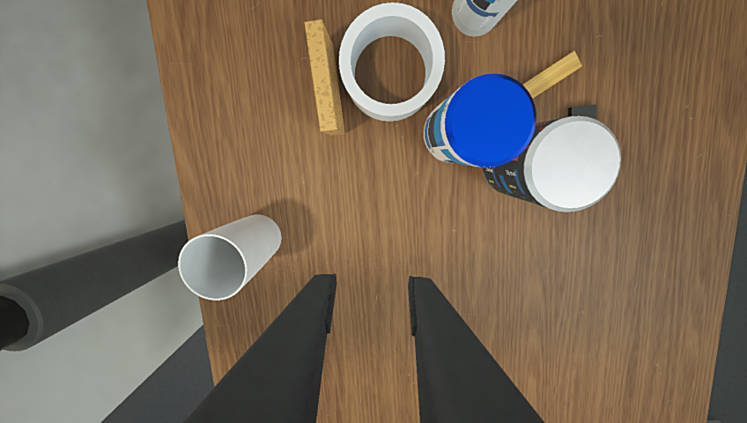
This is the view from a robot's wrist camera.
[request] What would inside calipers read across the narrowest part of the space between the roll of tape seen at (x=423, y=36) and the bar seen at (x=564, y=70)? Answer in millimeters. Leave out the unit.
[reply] 83
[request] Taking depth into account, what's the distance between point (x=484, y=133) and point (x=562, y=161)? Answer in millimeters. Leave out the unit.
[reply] 68
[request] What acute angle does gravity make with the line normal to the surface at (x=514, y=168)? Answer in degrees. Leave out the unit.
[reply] 90
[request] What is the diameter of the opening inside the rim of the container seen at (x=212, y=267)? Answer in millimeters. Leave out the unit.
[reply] 57
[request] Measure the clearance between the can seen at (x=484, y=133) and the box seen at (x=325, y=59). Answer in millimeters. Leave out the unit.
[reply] 87
